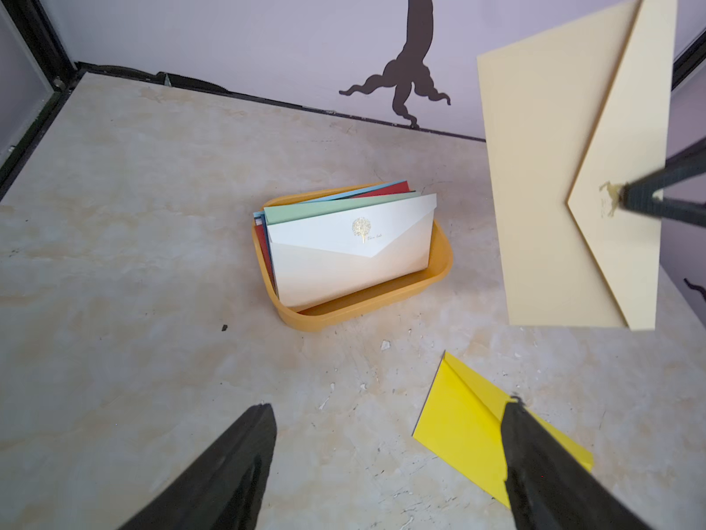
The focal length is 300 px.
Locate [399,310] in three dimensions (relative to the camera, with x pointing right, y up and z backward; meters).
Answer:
(0.067, -0.059, -0.409)

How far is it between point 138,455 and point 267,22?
591mm

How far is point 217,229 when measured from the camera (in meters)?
0.417

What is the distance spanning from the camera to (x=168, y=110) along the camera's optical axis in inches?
19.92

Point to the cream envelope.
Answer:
(354, 266)

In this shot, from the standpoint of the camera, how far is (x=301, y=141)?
538 millimetres

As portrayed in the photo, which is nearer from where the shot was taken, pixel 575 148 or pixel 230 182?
pixel 575 148

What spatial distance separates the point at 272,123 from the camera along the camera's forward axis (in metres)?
0.545

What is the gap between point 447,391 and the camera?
1.202 ft

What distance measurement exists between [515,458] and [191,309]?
35.8 cm

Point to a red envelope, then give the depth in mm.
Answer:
(390, 189), 417 mm

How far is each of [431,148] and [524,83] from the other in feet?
1.479

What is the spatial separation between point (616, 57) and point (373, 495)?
389 millimetres

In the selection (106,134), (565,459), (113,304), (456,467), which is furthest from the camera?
(106,134)

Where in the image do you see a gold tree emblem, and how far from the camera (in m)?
(362, 228), 0.351 m

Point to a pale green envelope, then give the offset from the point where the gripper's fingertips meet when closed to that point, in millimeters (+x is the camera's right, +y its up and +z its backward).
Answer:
[334, 208], offset (-30, 112, -268)

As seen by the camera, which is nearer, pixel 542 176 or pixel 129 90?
pixel 542 176

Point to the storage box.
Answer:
(365, 306)

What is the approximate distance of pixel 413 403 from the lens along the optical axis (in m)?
0.353

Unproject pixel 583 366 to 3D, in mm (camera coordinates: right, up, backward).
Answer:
(350, -144, -421)

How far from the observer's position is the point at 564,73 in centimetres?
17.6

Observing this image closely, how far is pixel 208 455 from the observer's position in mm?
77
